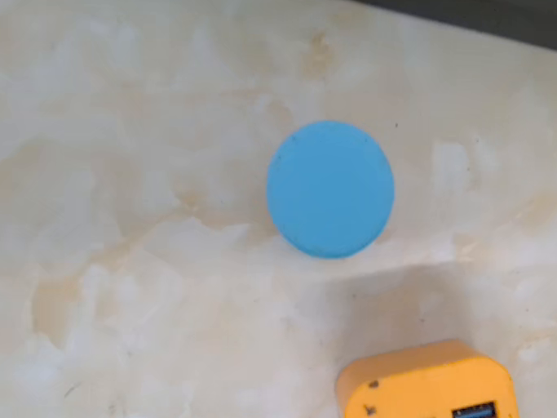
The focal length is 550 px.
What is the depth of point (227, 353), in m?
0.179
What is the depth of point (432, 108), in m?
0.185
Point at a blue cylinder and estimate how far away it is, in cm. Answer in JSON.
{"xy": [329, 189], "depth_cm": 12.5}
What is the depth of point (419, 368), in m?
0.154
